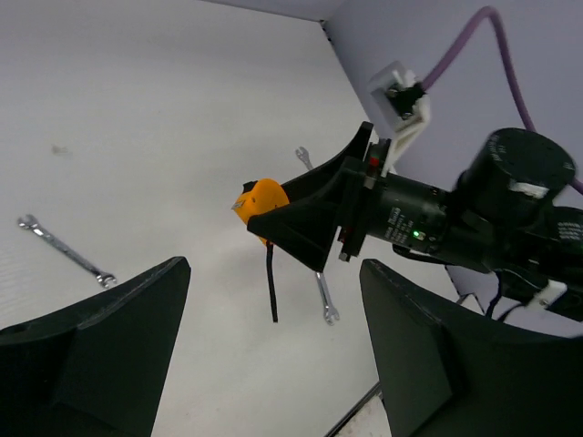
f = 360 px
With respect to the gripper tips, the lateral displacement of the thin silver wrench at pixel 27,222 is 9.9 inches left.
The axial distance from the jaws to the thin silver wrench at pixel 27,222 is 5.4 inches.
